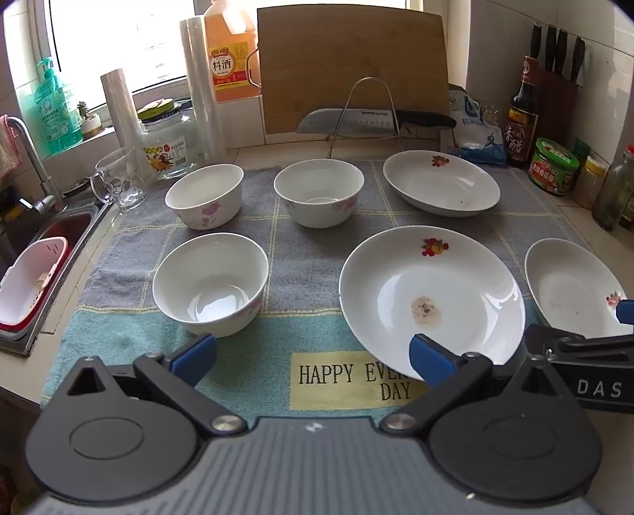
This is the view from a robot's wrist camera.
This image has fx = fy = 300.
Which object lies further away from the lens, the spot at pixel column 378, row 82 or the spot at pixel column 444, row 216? the spot at pixel column 378, row 82
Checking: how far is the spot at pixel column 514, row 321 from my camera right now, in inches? roughly 8.8 inches
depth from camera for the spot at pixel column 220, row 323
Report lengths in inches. roughly 8.7 inches
